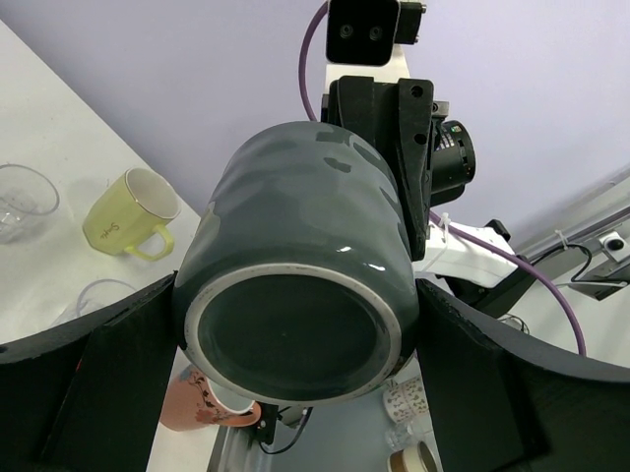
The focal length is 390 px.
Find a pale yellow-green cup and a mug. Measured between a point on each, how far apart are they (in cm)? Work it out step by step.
Pale yellow-green cup: at (136, 208), depth ≈ 46.8 cm
Mug: at (406, 402), depth ≈ 91.3 cm
Difference across the image ≈ 61.1 cm
Depth difference = 91.3 − 46.8 = 44.5 cm
Total distance = √(difference across the image² + depth difference²) = √(61.1² + 44.5²) = 75.6 cm
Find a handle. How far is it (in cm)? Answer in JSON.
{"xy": [160, 230], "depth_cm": 50.1}
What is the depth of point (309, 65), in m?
0.661
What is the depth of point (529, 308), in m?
0.966
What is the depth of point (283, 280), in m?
0.111
